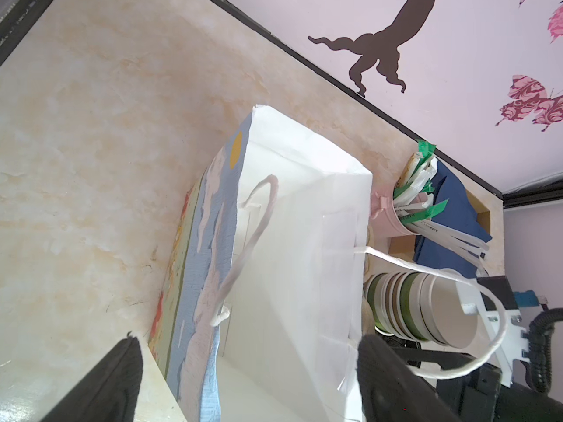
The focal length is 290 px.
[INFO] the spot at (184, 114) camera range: 0.468 m
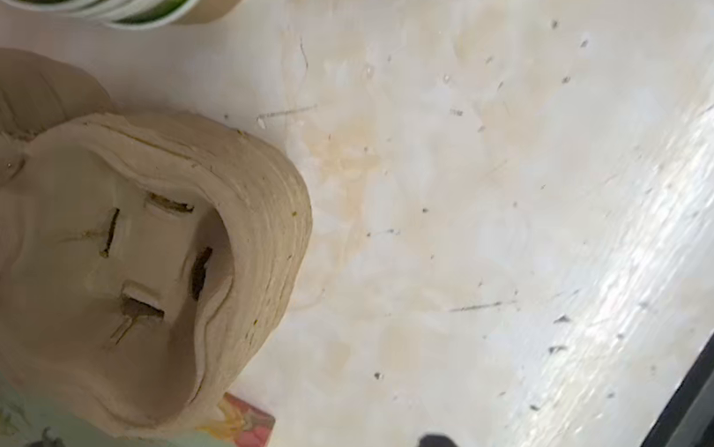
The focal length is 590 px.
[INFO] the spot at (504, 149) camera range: 0.321 m
